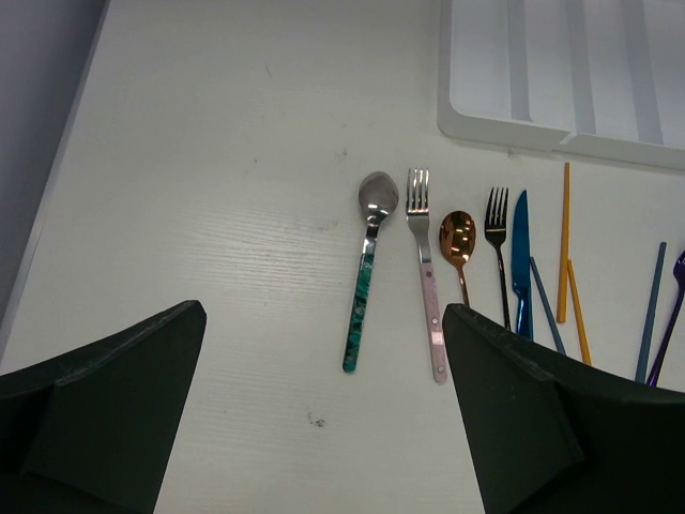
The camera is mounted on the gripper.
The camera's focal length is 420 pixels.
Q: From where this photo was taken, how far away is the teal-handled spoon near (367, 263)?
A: 408 mm
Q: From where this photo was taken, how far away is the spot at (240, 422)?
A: 369 mm
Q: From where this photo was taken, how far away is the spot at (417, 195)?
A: 443 mm
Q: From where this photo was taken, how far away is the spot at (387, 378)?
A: 391 mm
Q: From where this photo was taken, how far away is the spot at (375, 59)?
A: 491 mm
